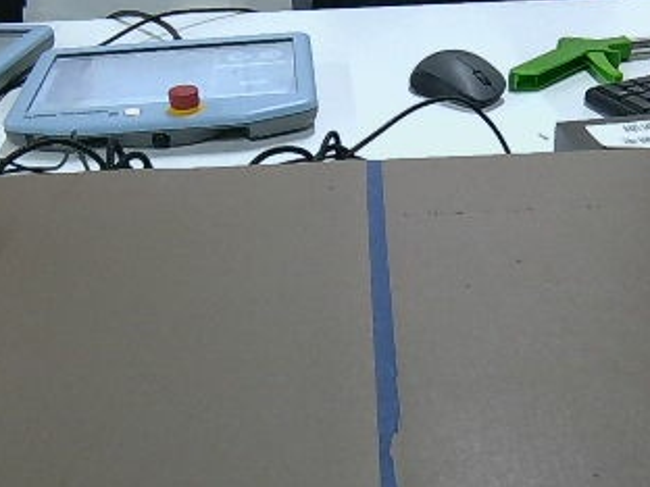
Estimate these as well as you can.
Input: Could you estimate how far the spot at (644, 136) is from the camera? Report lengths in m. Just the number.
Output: 0.72
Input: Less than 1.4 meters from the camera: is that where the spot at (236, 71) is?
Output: yes
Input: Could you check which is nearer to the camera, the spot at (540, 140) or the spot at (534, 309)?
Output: spot at (534, 309)
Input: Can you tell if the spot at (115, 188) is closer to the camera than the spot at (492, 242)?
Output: no
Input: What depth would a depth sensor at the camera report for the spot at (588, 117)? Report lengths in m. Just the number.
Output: 0.93
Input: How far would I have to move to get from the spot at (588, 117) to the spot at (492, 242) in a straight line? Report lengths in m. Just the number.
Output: 0.45
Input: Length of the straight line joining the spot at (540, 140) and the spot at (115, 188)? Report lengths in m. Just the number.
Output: 0.44
